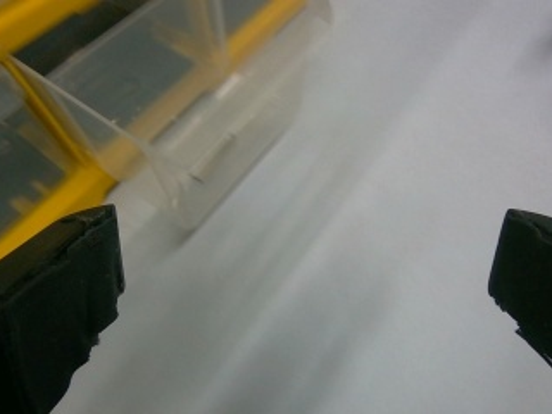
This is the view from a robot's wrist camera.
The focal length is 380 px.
Q1. From where this photo was taken, how far away is point (357,56)? In inches, please. Answer in JSON.
A1. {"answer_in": 12.3}

Q2. From where this photo was taken, how far away is point (169,330)? In inches, please. Answer in JSON.
A2. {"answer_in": 8.2}

Q3. From where this photo was taken, how far away is point (138,337)? In inches, please. Answer in JSON.
A3. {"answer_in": 8.1}

